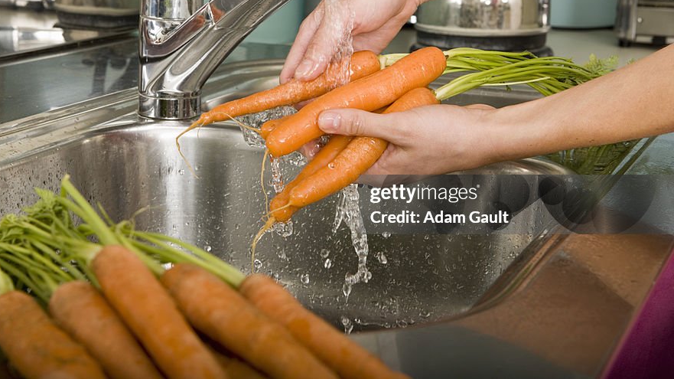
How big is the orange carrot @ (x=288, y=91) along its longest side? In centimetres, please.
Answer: 18.3 centimetres.
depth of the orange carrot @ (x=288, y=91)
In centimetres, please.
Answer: 112.9 centimetres.
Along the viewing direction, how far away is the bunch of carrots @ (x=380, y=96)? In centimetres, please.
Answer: 110.7 centimetres.
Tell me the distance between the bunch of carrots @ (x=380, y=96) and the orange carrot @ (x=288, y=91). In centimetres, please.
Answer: 8.4 centimetres.
